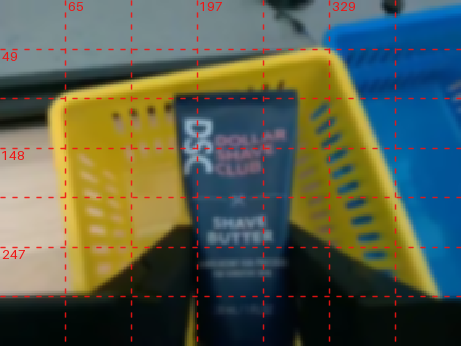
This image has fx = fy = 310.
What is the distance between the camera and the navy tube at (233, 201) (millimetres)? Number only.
85
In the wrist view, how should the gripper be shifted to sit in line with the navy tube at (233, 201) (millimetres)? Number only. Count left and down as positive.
(+2, -20)
